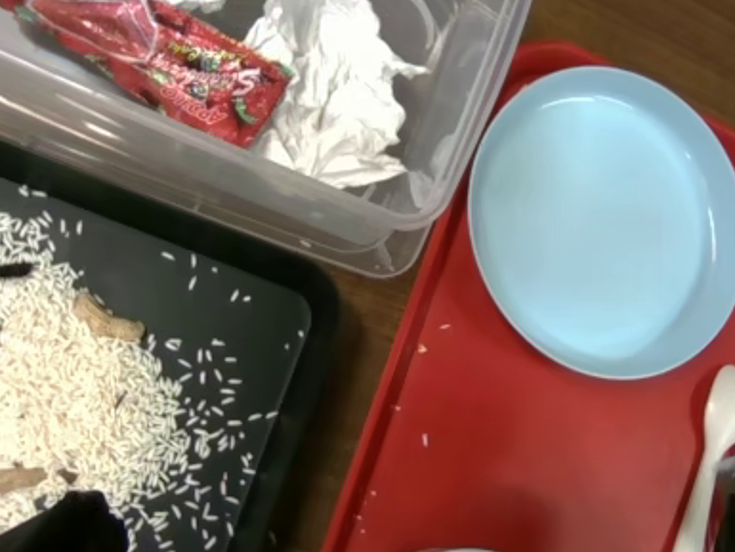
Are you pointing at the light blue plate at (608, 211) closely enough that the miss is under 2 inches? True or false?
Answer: False.
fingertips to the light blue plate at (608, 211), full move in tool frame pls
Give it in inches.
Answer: 4.5 inches to the right, 1.7 inches down, 11.7 inches forward.
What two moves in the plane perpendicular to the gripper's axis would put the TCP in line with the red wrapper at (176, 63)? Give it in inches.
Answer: 4.7 inches to the left, 1.8 inches up.
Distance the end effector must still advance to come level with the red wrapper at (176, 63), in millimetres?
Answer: 251 millimetres.
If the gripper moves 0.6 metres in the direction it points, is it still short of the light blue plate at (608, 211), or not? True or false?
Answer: False.
